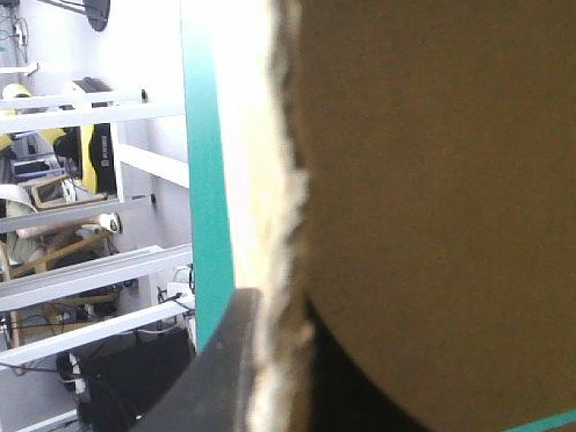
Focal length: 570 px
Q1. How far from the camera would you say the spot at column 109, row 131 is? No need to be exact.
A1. Measured from the camera, the spot at column 109, row 131 is 2.00 m away.

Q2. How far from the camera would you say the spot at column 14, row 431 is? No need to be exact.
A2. Measured from the camera, the spot at column 14, row 431 is 1.90 m away.

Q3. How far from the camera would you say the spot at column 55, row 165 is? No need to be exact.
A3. Measured from the camera, the spot at column 55, row 165 is 2.37 m away.

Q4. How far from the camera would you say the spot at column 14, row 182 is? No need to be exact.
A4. Measured from the camera, the spot at column 14, row 182 is 2.23 m away.

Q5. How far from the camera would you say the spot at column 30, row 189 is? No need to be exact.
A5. Measured from the camera, the spot at column 30, row 189 is 2.18 m away.

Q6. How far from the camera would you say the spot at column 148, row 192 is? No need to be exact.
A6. Measured from the camera, the spot at column 148, row 192 is 1.97 m away.

